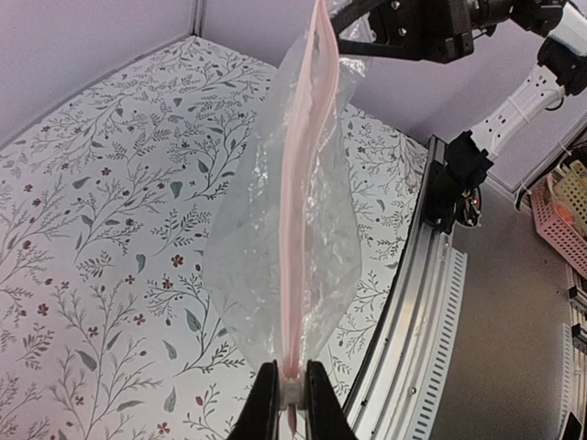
> What depth does the camera see the spot at pixel (493,175) at (mm)?
around 701 millimeters
> What depth does the camera see the spot at pixel (459,22) at (mm)?
around 162 millimeters
> What depth does the camera see the spot at pixel (182,73) at (mm)?
around 631 millimeters
> What depth does the camera see the spot at pixel (458,71) at (mm)?
around 597 millimeters
> What depth does the camera see the spot at pixel (539,339) at (mm)?
around 452 millimeters
> What depth does the camera see the spot at pixel (278,50) at (mm)?
around 746 millimeters
> is the spot at pixel (492,279) closer than 900 millimeters to the camera
(yes/no)
yes
